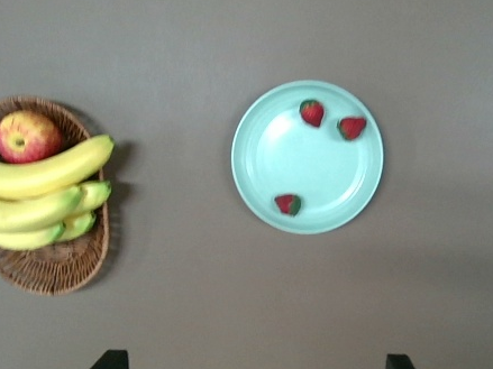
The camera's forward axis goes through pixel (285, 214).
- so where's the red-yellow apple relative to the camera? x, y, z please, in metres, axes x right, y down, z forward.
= (-0.323, -0.097, 0.544)
